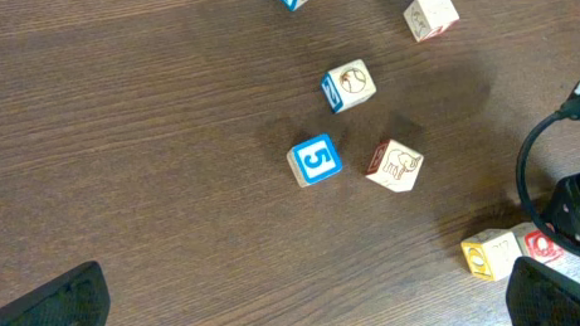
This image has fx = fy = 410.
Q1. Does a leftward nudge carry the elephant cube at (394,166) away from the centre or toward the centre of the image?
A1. Toward the centre

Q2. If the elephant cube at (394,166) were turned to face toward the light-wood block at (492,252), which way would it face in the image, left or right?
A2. Right

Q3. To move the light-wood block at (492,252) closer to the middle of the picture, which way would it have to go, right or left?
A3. Left

